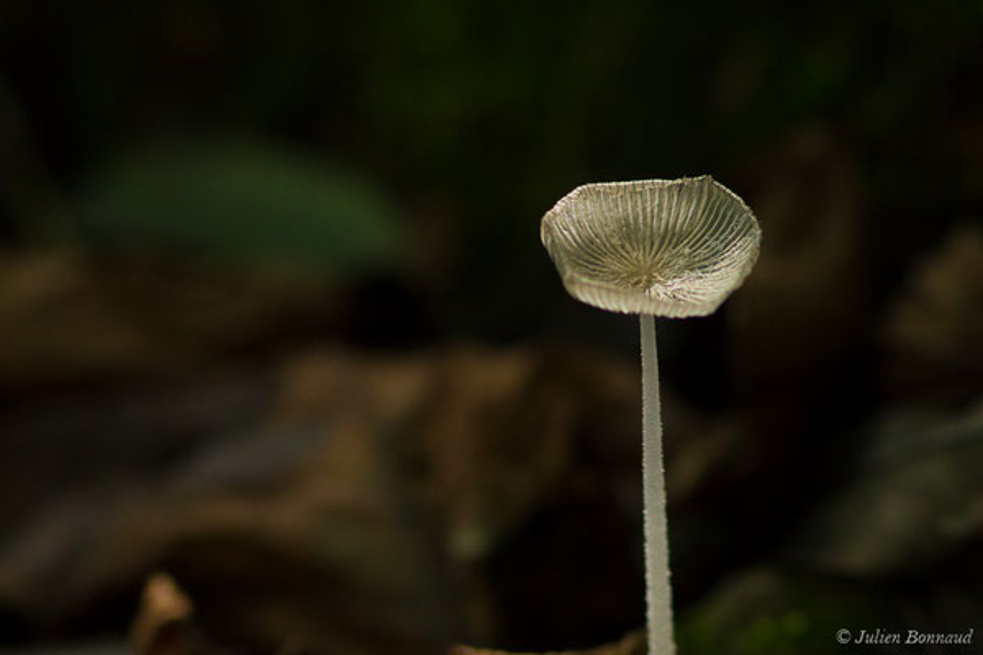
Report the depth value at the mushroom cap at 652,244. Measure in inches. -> 5.4 inches.
